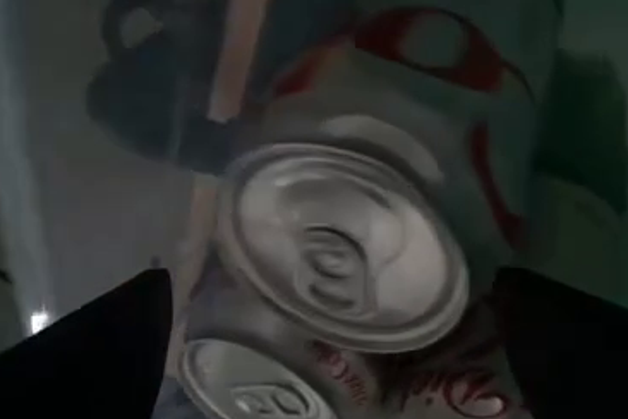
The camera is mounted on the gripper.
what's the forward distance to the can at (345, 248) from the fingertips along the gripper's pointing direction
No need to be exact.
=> 1 cm
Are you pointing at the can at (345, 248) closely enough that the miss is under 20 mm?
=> yes
